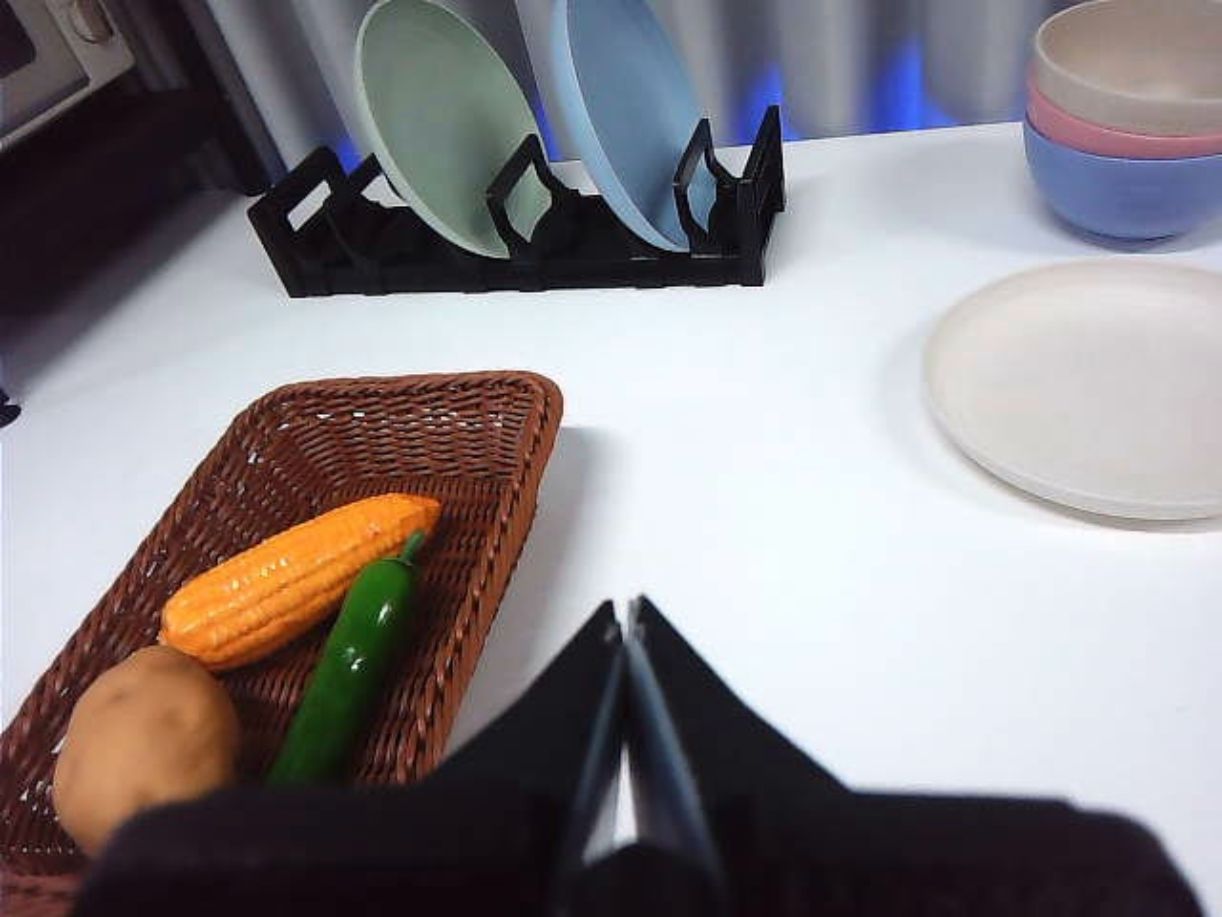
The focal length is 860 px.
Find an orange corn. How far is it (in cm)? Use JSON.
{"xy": [273, 591], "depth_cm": 39.4}
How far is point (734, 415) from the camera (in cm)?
50.8
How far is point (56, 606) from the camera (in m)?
0.495
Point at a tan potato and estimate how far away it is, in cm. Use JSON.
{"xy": [149, 740], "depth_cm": 32.4}
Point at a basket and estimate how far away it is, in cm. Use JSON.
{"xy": [464, 440], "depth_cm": 47.9}
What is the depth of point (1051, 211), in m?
0.596
